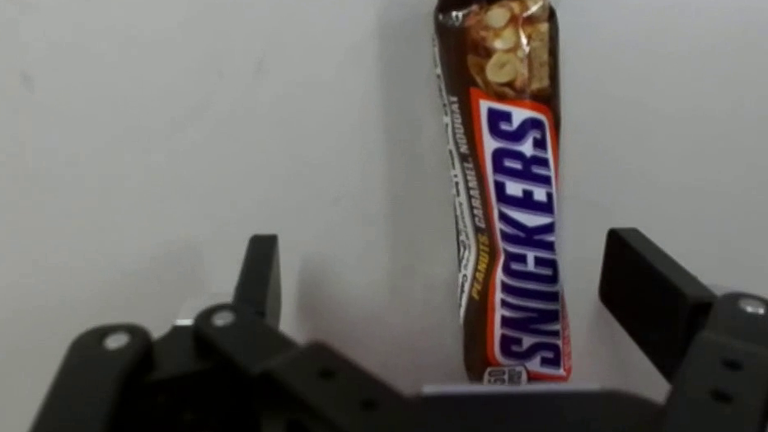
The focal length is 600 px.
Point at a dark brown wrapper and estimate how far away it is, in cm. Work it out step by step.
Pixel: (496, 15)
Edges: (451, 166), (557, 162)
Span in pixels = sqrt((557 - 451)**2 + (166 - 162)**2) = 106 px
Actual span ~ 2.8 cm
Distance from the camera = focal length * actual span / span in pixels = 600 * 2.8 / 106 = 15.8 cm
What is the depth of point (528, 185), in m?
0.156
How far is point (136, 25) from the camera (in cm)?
16.5
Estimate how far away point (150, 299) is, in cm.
18.2
